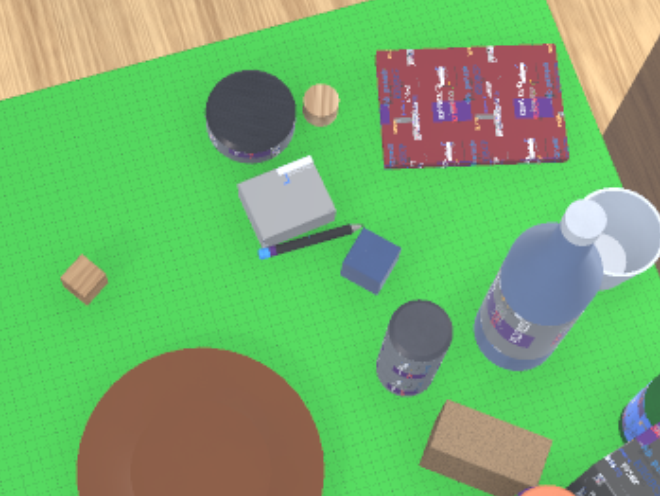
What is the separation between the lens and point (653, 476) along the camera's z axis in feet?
3.781

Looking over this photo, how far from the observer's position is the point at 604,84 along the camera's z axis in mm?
2426

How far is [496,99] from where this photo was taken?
1.450m

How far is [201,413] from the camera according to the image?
134.5 centimetres

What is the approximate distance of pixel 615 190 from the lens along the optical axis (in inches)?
53.19

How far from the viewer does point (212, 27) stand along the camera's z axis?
7.951ft

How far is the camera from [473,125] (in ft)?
4.726

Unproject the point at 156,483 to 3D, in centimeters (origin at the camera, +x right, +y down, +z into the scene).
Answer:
(-15.3, 20.6, 132.3)

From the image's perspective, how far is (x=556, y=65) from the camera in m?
1.465

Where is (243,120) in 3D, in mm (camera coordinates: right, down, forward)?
(-81, -119, 1404)

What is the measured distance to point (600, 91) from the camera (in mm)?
2422
